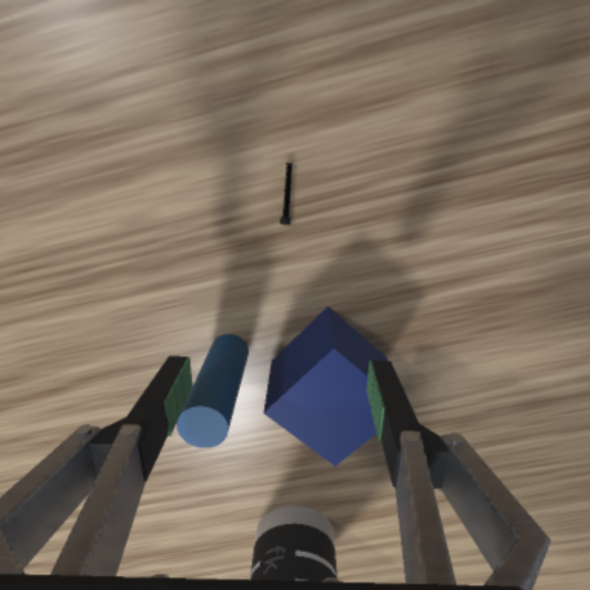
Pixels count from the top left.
What's the approach-axis offset to the cube near (324, 387) from the fingertips?
Answer:
0.01 m
how much the gripper must go left-right, up-down and front-back for touching the cylinder near (214, 394)?
A: left 0.03 m; down 0.01 m; back 0.00 m B: right 0.03 m; down 0.01 m; back 0.00 m
Answer:
A
in gripper frame, up/down to the bolt near (286, 200)?
A: up 0.07 m B: down 0.07 m
Answer:
A
Tell me the distance from the camera to the bolt near (286, 200).
A: 0.60 m B: 0.30 m C: 0.43 m D: 0.21 m
Answer:
D
For the TCP to reach the spot at pixel (352, 518), what translation is needed in the TCP frame?
A: left 0.05 m; up 0.17 m; forward 0.06 m B: left 0.05 m; down 0.17 m; forward 0.06 m C: right 0.05 m; up 0.17 m; forward 0.06 m D: right 0.05 m; down 0.17 m; forward 0.06 m
Answer:
D
left/right distance from the fingertips to the cube near (324, 387)
A: right 0.02 m B: left 0.02 m
Answer:
A
What's the offset between my fingertips and the spot at pixel (463, 20), per axis of my own frame?
A: left 0.09 m; up 0.15 m; forward 0.06 m B: right 0.09 m; up 0.15 m; forward 0.06 m C: right 0.09 m; down 0.15 m; forward 0.06 m D: left 0.09 m; down 0.15 m; forward 0.06 m
Answer:
B
